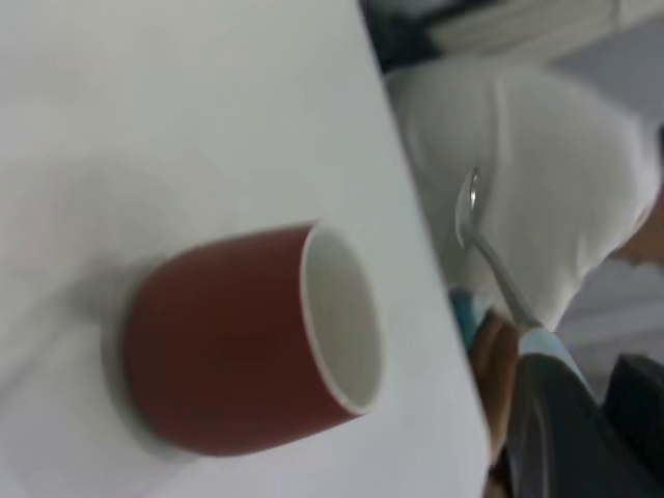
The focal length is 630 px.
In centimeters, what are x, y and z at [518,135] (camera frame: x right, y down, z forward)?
(23.7, -16.1, 84.7)

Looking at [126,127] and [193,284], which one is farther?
[126,127]

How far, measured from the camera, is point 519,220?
0.852m

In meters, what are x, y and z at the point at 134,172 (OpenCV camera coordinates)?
(-0.094, -0.039, 0.294)

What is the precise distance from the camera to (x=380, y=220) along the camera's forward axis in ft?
1.946

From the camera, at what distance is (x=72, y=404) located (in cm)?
23.2

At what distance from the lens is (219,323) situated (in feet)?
0.764

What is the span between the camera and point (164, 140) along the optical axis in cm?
32.1

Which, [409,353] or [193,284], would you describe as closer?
[193,284]

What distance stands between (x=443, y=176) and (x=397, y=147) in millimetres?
163

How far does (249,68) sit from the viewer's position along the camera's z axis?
428mm

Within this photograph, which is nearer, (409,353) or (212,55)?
(212,55)

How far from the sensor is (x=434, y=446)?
1.865ft

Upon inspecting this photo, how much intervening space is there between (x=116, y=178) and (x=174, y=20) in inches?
4.91

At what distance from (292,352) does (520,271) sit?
2.255 feet

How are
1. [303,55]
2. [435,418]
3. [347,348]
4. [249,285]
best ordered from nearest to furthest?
[249,285], [347,348], [303,55], [435,418]

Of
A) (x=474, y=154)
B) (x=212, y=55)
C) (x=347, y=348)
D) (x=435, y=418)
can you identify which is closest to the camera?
(x=347, y=348)

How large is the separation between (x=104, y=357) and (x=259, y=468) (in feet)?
0.374

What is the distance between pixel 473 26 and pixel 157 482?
3.361ft

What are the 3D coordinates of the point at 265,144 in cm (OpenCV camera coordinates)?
(-4.9, -7.4, 42.1)

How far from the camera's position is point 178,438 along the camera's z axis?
258mm

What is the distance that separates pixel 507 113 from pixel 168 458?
708mm

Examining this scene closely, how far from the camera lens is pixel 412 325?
23.80 inches
